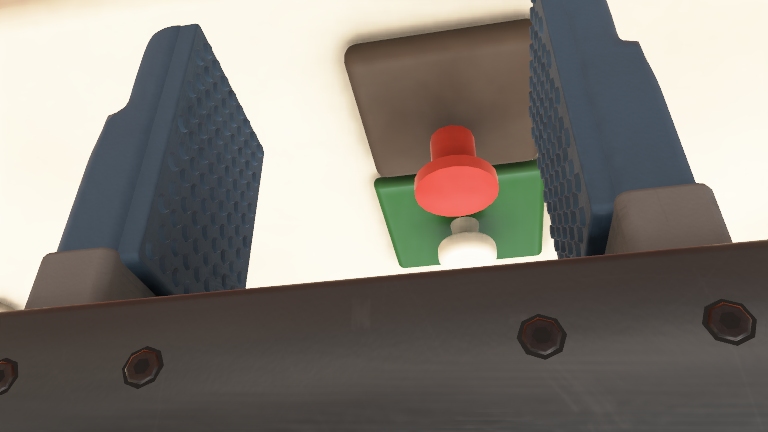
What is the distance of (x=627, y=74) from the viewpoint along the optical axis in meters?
0.089

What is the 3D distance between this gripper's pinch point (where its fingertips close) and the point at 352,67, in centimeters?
14.5

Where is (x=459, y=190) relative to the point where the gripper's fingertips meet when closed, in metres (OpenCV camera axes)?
(0.033, 0.019, 0.135)

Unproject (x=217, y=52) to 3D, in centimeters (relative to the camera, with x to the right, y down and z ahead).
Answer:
(-7.4, -7.3, 27.8)

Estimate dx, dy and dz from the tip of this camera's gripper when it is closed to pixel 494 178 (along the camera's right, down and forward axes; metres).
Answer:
(0.047, 0.014, 0.131)

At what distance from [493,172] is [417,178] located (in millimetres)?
32

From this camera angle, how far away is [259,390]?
0.213ft

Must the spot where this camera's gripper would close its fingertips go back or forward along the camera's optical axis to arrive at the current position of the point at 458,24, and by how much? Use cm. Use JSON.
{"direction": "forward", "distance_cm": 13.8}

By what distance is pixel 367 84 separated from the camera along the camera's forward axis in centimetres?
27.5

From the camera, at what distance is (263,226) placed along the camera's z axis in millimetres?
391

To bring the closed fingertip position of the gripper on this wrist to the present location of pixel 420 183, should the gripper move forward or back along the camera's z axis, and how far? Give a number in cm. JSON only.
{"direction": "forward", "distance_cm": 13.4}

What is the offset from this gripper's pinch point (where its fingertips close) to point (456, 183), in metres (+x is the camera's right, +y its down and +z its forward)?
(0.031, 0.016, 0.131)

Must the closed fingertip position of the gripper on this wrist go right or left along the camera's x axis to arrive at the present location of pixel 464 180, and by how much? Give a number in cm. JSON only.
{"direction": "right", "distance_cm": 3.4}

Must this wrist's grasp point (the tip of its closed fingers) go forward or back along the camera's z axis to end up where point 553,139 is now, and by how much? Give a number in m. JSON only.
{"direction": "back", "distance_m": 0.027}

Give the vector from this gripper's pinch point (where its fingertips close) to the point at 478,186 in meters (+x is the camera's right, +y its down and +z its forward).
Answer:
(0.041, 0.017, 0.133)

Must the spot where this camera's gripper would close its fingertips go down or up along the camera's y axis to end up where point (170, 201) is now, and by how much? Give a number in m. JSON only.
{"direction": "down", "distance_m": 0.027}

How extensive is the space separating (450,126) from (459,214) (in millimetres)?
39

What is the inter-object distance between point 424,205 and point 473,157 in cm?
3.2

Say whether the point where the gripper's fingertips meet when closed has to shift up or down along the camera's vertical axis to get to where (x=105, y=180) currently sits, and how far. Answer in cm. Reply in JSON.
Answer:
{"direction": "down", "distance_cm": 2.4}

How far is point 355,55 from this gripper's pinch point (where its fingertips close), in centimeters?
14.4
